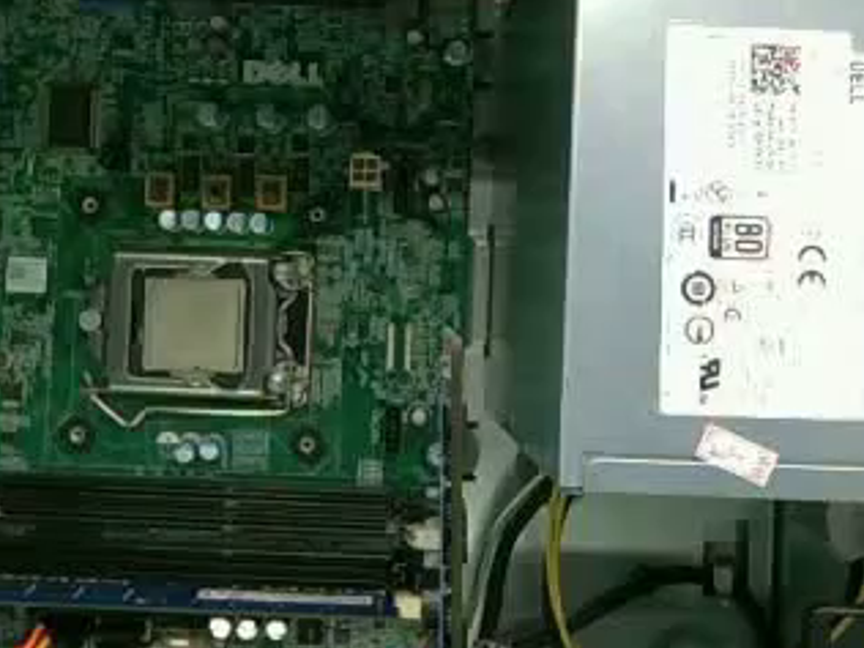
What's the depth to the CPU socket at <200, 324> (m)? 0.350
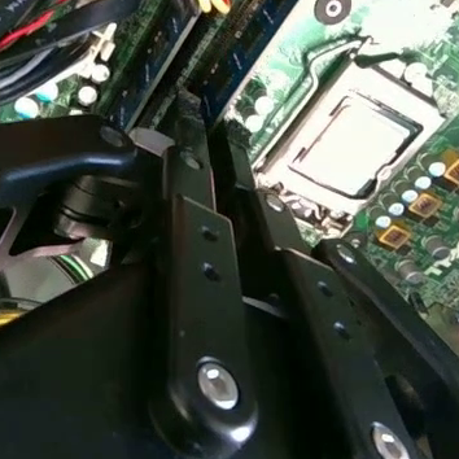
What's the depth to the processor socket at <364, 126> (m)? 0.183
